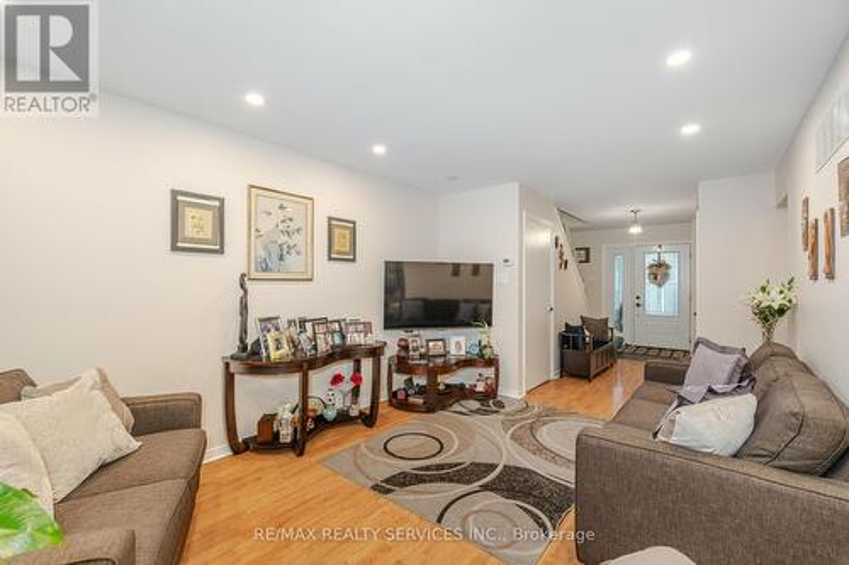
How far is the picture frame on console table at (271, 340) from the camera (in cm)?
287.6
